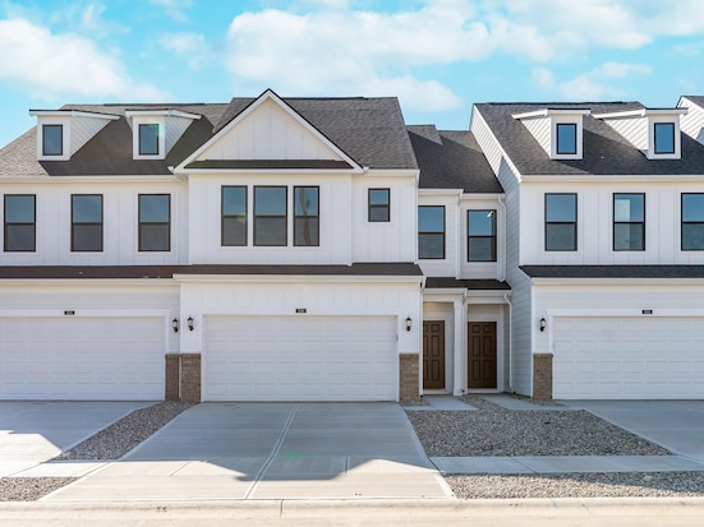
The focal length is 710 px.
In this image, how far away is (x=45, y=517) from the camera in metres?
8.56

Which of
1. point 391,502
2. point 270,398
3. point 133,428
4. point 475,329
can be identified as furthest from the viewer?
point 475,329

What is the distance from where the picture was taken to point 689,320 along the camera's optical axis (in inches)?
766

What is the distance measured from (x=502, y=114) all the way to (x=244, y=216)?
33.3ft

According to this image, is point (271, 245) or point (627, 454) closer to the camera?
point (627, 454)

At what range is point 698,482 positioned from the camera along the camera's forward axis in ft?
32.5

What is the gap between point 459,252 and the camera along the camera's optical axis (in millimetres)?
21515

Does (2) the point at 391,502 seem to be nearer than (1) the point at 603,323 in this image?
Yes

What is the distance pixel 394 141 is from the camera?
67.7 feet

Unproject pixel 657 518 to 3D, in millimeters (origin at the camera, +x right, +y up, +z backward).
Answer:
(3652, -3058, -8560)

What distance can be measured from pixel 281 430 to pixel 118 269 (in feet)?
25.2

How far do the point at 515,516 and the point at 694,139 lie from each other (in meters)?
18.4

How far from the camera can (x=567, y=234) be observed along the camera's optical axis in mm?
20199

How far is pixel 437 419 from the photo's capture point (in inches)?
610

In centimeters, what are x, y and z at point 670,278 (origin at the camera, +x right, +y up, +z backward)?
(845, -41, -1903)

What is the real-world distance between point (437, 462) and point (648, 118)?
14209 mm

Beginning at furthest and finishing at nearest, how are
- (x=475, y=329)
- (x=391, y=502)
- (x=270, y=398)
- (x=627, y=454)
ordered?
(x=475, y=329)
(x=270, y=398)
(x=627, y=454)
(x=391, y=502)

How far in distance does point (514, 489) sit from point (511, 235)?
12453 mm

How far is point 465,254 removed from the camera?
71.3 feet

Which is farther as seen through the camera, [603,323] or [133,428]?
[603,323]

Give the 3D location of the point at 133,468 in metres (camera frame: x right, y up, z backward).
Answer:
(-3.42, -3.22, -10.98)

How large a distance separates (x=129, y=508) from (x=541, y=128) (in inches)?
675

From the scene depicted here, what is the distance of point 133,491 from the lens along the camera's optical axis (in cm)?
948
